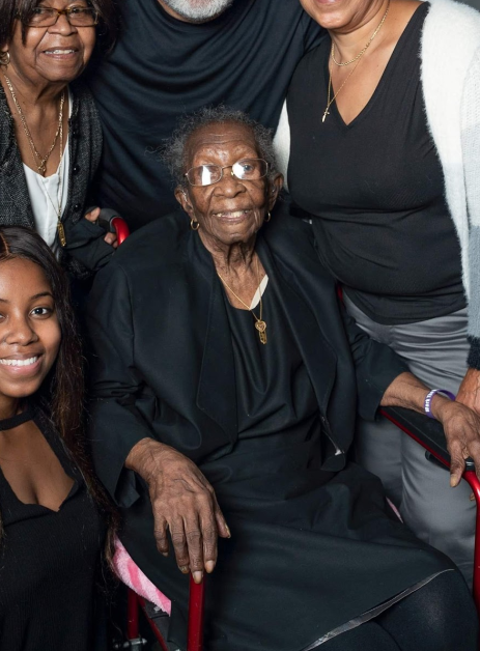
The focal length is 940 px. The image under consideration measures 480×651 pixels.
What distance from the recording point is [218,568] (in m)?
2.09

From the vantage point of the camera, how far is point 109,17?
8.13 ft

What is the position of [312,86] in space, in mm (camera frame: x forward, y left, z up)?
(2494, -196, 642)

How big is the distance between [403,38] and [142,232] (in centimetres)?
80

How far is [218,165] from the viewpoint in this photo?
7.48ft

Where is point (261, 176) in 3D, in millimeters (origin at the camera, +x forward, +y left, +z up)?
(2314, -54, 369)

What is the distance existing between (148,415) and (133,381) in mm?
90

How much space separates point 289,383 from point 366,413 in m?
0.24

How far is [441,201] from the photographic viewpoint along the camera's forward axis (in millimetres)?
2295

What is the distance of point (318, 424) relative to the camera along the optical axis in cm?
240

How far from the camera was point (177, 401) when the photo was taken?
2.23 metres

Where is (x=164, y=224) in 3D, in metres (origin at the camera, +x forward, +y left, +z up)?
(2.42, 0.20, 0.26)

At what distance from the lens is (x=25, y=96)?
243 cm

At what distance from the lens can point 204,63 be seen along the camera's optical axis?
2.63m

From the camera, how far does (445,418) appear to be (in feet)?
7.25

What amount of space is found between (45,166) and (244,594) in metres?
1.22

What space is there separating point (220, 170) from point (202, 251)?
22cm

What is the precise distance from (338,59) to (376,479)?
3.55 feet
